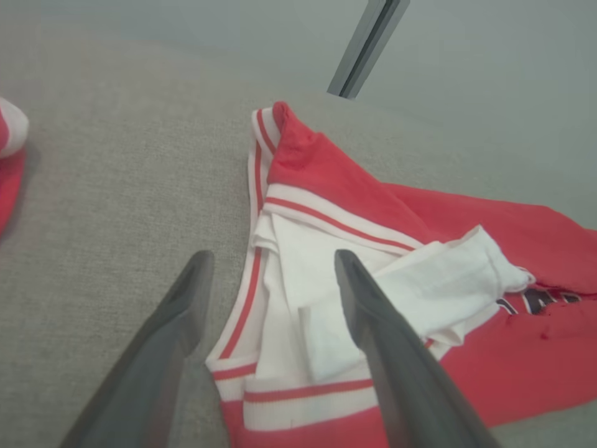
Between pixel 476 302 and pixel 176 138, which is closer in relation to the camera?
pixel 476 302

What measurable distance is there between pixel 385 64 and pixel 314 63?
0.490 feet

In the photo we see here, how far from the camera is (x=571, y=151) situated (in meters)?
0.853

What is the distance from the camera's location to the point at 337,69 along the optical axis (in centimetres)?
63.8

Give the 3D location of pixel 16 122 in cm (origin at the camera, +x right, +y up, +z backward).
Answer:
(-13.2, 4.8, -13.1)

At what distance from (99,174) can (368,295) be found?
0.157 m

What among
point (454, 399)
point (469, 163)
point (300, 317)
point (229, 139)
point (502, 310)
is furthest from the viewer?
point (469, 163)

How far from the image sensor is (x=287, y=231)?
0.527 ft

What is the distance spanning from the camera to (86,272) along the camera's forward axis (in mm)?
129

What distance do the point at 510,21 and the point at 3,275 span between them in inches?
32.26

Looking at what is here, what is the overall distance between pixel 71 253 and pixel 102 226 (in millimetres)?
19

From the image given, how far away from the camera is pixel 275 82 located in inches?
13.02

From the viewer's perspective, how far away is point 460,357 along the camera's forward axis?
0.554ft

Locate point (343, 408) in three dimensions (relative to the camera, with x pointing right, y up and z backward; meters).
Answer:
(0.017, -0.072, -0.122)

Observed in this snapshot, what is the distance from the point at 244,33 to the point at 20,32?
1.349 ft

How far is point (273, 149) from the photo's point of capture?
17.9 centimetres

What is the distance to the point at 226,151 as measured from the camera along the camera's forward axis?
0.212 metres

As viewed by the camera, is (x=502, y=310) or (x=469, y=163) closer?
(x=502, y=310)

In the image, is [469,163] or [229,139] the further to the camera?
[469,163]

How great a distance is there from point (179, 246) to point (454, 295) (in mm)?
137

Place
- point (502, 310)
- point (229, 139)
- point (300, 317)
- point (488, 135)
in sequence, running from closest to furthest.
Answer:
1. point (300, 317)
2. point (502, 310)
3. point (229, 139)
4. point (488, 135)

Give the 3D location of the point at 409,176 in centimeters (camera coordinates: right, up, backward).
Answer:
(10.0, 4.2, -28.4)

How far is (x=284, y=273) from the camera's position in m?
0.147
